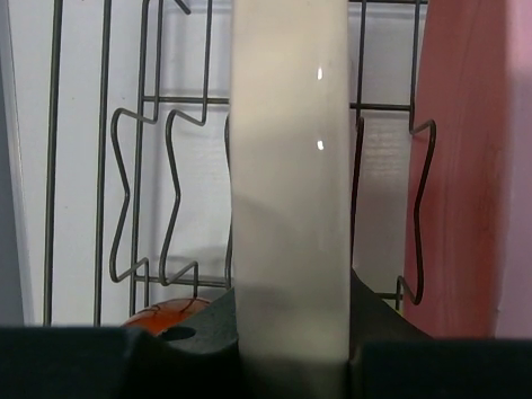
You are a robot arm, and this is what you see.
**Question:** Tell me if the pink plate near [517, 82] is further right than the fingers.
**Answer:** yep

